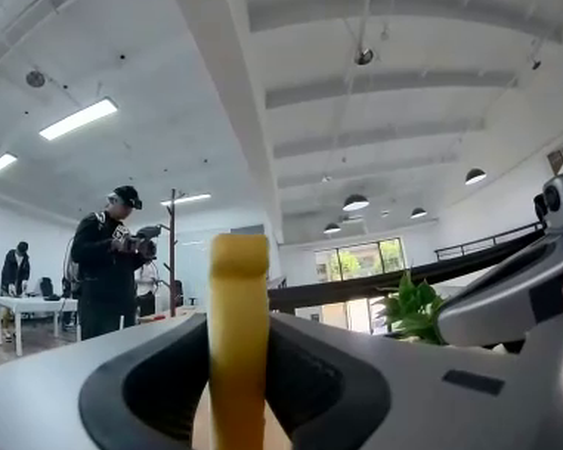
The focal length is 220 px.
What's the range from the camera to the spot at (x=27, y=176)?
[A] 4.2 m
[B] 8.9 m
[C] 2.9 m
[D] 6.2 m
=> C
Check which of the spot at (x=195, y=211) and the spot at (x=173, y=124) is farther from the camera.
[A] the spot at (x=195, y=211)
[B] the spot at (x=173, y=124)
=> A
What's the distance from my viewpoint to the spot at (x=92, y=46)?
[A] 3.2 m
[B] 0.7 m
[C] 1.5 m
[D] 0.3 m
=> C
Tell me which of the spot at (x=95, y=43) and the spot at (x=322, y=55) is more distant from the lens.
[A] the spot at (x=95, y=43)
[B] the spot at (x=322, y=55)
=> B
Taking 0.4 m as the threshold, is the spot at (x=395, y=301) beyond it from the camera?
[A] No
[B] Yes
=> B
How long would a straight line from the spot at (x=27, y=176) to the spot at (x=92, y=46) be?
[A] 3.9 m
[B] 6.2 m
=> A
